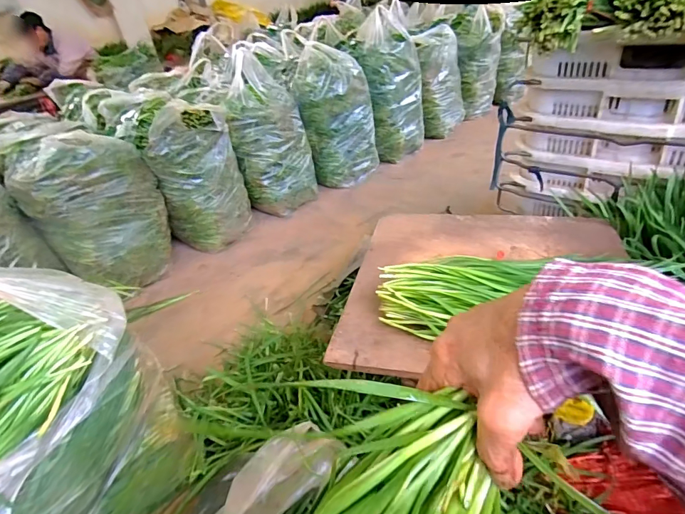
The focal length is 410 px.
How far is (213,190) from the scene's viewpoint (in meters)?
1.405

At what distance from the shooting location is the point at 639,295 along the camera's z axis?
0.164 meters

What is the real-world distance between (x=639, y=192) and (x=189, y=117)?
3.945 feet

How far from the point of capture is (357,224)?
5.058ft

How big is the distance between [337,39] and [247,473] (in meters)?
1.971

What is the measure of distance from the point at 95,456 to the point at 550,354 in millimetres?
567

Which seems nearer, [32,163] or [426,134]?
[32,163]

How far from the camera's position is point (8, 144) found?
129.2 centimetres

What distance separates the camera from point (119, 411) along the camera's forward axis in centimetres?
54.7

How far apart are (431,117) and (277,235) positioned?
1.043 metres

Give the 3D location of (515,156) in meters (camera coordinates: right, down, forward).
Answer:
(0.407, -0.237, 0.962)

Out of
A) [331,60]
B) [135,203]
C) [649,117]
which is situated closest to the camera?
[649,117]

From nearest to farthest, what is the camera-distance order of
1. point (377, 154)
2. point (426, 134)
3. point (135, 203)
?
point (135, 203)
point (377, 154)
point (426, 134)

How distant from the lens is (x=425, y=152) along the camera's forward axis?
6.588 feet

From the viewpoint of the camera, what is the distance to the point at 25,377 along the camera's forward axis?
0.455m

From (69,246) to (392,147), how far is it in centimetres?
134.5

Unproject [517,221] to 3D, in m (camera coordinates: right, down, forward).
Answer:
(0.335, -0.069, 0.783)

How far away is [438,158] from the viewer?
190.8 centimetres

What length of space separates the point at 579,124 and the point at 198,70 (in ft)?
5.311

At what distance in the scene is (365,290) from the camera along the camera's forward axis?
676 mm

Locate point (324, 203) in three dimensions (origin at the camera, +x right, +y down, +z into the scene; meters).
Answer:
(-0.077, -0.227, 1.726)

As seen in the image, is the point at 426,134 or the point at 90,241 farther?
the point at 426,134

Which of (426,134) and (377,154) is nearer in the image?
(377,154)
